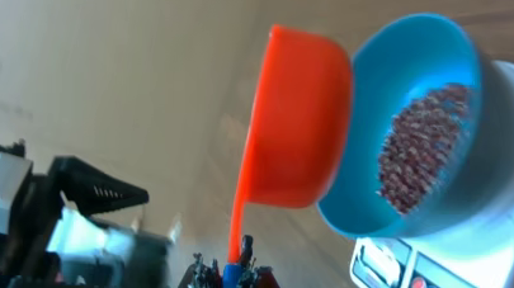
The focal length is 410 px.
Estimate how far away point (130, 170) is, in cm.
105.8
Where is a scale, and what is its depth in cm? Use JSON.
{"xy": [442, 278], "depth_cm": 29.8}
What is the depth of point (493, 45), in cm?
35.3
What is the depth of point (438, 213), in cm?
24.2
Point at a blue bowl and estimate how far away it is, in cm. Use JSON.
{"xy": [419, 56], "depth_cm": 32.8}
